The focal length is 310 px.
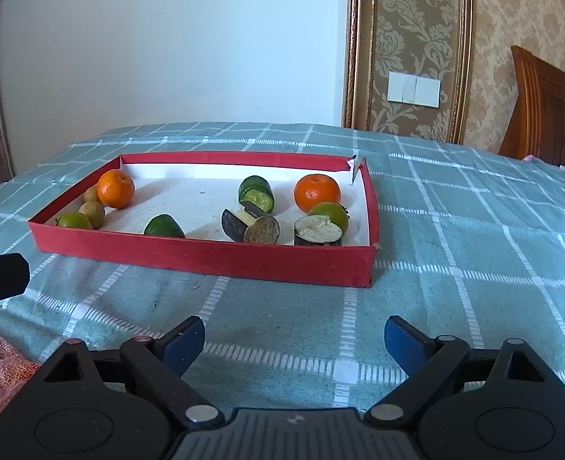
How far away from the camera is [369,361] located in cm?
15.7

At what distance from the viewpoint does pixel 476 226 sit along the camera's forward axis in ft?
0.96

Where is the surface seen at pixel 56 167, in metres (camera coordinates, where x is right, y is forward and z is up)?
(-0.428, 0.476, 0.123)

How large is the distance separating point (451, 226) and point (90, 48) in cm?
106.6

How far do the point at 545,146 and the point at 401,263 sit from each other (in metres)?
1.05

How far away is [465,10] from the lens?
2.179 ft

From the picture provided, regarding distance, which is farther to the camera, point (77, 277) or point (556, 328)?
point (77, 277)

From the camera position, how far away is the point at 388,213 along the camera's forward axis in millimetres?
310

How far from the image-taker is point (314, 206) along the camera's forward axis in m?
0.26

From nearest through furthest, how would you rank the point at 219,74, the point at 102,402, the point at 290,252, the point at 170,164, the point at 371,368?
1. the point at 102,402
2. the point at 371,368
3. the point at 290,252
4. the point at 170,164
5. the point at 219,74

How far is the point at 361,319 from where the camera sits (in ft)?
0.61

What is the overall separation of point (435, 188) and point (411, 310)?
9.65 inches

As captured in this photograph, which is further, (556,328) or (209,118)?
(209,118)

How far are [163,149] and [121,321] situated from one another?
0.41 meters

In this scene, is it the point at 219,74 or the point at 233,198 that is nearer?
the point at 233,198

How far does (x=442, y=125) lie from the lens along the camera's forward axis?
0.85 metres

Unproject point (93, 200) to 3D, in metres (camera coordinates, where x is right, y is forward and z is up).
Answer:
(-0.205, 0.298, 0.035)

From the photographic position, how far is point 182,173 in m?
0.38

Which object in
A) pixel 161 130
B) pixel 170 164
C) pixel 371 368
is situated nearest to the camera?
pixel 371 368

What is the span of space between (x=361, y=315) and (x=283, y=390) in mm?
73

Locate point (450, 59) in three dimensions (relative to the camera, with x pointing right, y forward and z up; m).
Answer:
(0.498, 0.750, 0.523)

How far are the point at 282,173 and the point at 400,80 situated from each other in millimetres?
647

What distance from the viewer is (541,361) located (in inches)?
2.38
